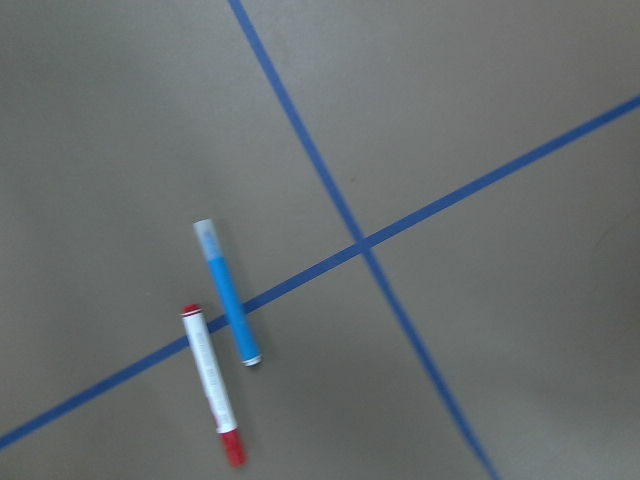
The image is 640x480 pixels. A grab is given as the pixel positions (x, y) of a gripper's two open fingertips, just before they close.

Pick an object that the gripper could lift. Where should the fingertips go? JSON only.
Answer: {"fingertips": [[209, 298], [247, 284]]}

